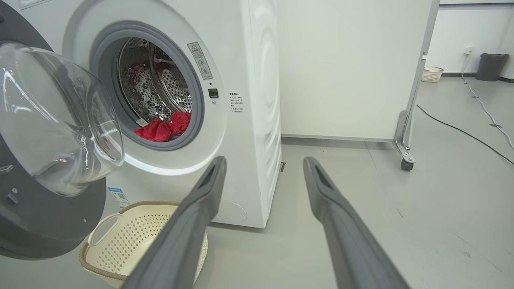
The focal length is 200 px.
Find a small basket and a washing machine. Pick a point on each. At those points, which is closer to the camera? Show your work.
Small basket: at (109, 257), depth ≈ 53.4 cm
Washing machine: at (181, 55), depth ≈ 43.2 cm
Comparison: 43.2 < 53.4
Closer: washing machine
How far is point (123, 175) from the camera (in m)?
0.651
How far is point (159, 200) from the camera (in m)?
0.672
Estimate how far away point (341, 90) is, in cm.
90.3
